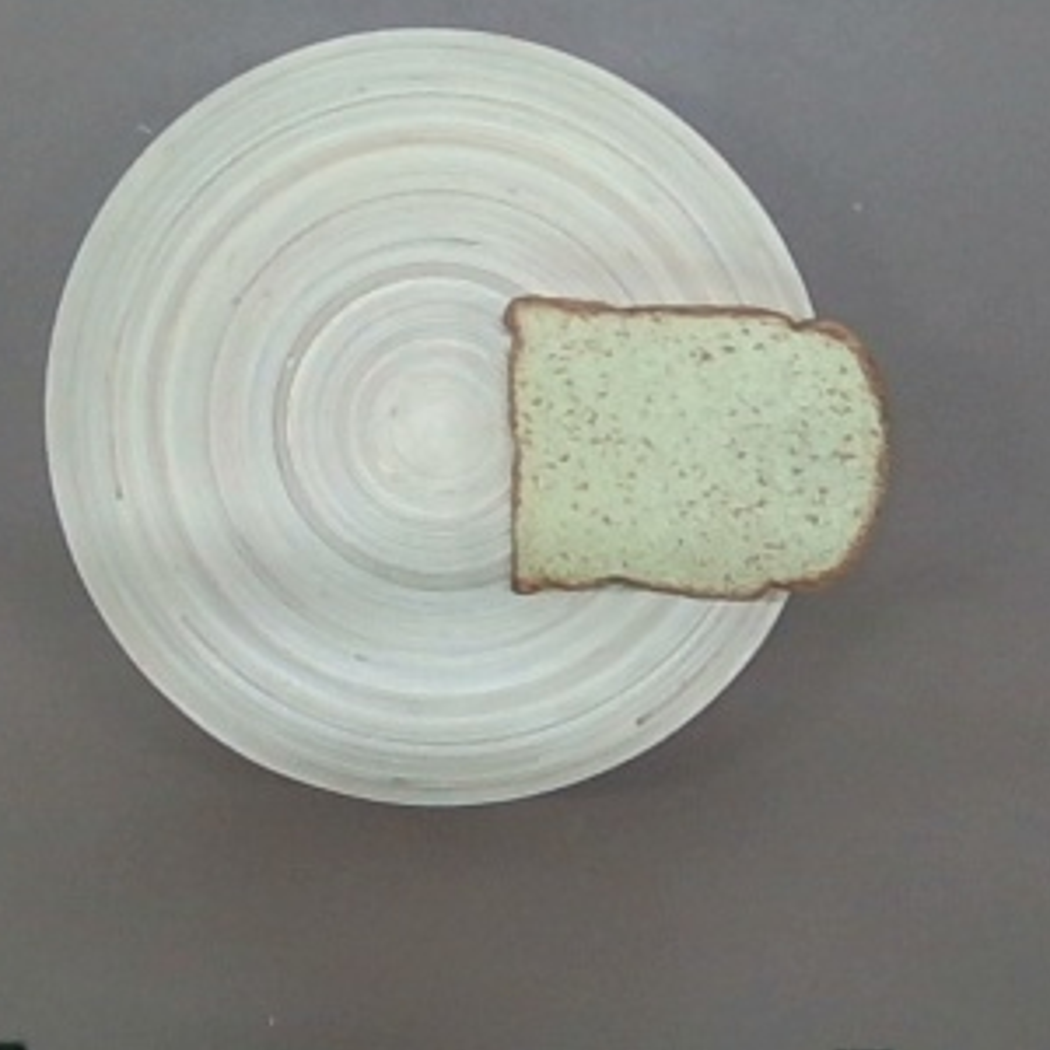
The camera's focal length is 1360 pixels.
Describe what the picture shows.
A slice of speckled bread with a crust lies partly over the right edge of a round, pale plate with circular rings, on a plain grey surface.

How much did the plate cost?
Can't tell from the photo.

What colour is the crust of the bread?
The crust is brown.

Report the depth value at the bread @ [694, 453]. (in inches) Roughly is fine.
20 inches

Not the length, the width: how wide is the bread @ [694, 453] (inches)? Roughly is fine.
6 inches

